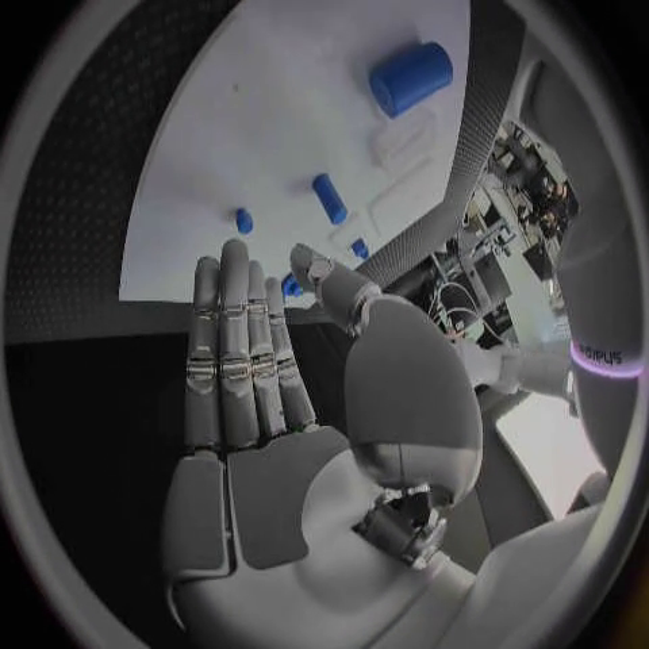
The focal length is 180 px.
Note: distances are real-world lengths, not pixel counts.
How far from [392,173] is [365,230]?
0.317ft

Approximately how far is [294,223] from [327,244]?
0.265 ft

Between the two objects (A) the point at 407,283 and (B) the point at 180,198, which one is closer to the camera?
(B) the point at 180,198

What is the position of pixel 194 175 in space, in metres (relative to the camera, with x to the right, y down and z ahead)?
(-0.090, -0.085, 0.095)

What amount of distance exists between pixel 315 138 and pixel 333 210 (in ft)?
0.17

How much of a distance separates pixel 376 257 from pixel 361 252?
15.9 cm

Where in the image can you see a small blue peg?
(291,284)

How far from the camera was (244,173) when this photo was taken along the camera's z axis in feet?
0.39

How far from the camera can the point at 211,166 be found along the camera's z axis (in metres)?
0.10

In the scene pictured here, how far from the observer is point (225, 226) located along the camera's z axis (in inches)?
5.92

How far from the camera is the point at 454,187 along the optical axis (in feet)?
0.93

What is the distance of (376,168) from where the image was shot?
17.5 cm

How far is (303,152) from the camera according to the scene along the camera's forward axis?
0.13 metres

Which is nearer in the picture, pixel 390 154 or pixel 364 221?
pixel 390 154

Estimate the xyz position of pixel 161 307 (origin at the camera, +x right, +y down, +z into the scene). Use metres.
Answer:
(-0.208, -0.016, 0.186)

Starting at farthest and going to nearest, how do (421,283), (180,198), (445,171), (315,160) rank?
1. (421,283)
2. (445,171)
3. (315,160)
4. (180,198)

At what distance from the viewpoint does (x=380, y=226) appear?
0.29m

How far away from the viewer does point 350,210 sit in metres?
0.22
